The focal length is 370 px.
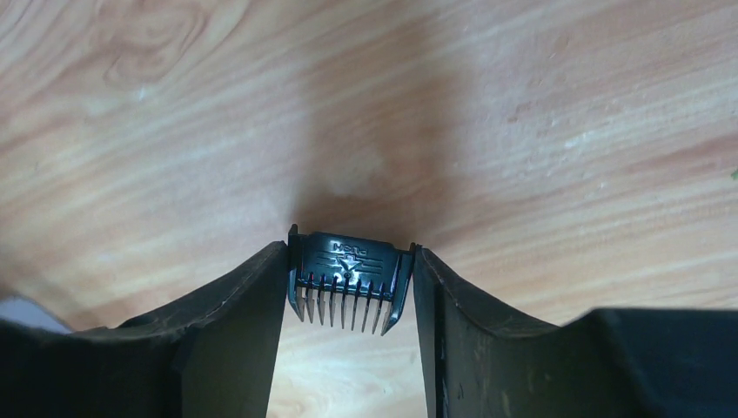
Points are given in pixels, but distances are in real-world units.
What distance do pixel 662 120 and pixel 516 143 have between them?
0.05m

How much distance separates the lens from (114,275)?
17.9 centimetres

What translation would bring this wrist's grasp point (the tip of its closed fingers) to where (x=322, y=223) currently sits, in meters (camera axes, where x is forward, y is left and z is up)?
(0.005, 0.012, 0.011)

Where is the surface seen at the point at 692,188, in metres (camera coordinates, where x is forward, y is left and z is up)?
(0.133, -0.118, 0.007)

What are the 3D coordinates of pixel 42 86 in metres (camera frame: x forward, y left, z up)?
(0.134, 0.117, 0.044)

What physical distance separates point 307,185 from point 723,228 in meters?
0.16

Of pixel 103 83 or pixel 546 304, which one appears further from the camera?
pixel 546 304

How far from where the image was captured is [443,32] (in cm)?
11.5

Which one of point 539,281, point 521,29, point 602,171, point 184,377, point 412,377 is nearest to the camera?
point 184,377

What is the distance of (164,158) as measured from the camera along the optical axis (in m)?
0.14

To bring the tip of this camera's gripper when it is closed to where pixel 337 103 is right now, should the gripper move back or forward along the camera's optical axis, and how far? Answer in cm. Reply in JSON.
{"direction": "back", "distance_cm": 2.1}

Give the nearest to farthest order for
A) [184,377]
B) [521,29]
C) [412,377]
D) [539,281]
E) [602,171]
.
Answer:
1. [184,377]
2. [521,29]
3. [602,171]
4. [539,281]
5. [412,377]

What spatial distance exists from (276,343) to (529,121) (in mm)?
115

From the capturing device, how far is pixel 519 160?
13.4 cm

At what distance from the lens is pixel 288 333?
0.618ft

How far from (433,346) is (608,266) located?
0.10m

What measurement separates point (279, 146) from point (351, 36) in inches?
1.84

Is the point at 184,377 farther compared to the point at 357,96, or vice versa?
the point at 357,96

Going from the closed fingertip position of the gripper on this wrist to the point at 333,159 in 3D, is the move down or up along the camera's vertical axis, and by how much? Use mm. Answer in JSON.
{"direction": "up", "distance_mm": 35}

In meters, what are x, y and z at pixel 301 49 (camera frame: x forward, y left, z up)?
(0.121, 0.021, 0.051)

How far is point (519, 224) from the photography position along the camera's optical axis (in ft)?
0.48

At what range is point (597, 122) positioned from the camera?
0.409ft

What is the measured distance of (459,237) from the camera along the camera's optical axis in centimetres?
15.2

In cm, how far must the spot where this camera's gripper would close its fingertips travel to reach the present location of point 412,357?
7.7

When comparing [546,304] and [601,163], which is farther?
[546,304]

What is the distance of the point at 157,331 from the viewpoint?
0.209ft

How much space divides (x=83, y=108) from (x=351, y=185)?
104 mm
